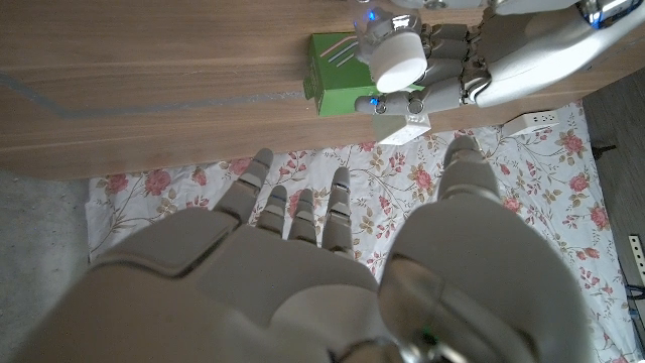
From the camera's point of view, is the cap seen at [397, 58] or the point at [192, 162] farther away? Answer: point at [192, 162]
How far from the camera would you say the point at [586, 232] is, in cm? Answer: 81
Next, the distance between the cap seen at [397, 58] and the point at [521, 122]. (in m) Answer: 0.85
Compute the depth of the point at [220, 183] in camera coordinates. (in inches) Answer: 23
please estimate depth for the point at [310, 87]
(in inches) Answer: 12
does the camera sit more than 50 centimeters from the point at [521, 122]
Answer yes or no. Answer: yes
